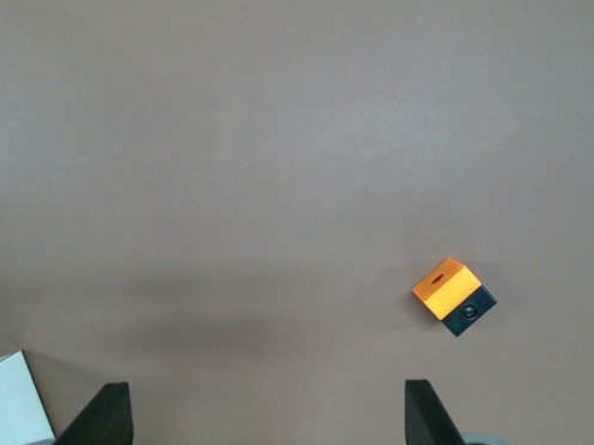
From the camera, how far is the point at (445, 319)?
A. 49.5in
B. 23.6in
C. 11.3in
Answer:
B. 23.6in
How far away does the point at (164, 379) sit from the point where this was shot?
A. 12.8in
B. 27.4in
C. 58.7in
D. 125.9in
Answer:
B. 27.4in
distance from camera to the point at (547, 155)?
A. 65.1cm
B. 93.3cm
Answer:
A. 65.1cm
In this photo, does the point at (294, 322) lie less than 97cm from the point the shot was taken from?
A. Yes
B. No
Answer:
A. Yes
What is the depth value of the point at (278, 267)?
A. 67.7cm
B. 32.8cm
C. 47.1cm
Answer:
A. 67.7cm
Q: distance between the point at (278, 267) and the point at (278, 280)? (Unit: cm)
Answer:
1.9cm
